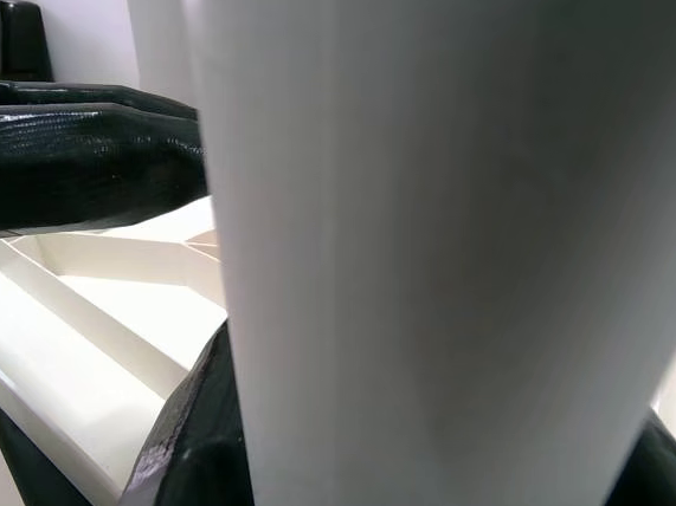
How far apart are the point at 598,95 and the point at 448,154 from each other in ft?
0.044

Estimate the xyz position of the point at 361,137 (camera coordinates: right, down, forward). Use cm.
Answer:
(0.2, -1.1, 4.4)

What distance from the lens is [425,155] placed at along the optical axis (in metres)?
0.043

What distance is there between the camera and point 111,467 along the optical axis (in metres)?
0.209

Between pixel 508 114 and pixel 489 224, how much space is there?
10mm

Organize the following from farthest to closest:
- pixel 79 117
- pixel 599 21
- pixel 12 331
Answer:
pixel 12 331
pixel 79 117
pixel 599 21

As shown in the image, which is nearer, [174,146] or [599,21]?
[599,21]

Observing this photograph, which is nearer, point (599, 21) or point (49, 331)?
point (599, 21)

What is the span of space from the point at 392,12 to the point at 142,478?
0.193ft

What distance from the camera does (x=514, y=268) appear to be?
0.154 ft

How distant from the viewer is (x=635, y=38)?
39 millimetres

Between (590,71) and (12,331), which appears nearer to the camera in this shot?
(590,71)

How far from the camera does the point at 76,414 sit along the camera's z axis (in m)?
0.234

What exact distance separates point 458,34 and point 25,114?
7.3 cm

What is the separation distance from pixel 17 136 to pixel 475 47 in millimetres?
73

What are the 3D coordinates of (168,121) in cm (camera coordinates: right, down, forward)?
(-3.3, -2.6, 9.3)

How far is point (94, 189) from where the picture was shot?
3.28 inches

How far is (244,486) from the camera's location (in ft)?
0.200

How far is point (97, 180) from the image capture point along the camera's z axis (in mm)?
83

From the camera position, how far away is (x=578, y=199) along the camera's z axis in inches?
1.75

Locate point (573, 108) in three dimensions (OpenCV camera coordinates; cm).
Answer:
(2.0, -1.3, 4.1)

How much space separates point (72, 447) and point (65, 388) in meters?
0.039

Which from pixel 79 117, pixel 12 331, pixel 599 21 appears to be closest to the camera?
pixel 599 21
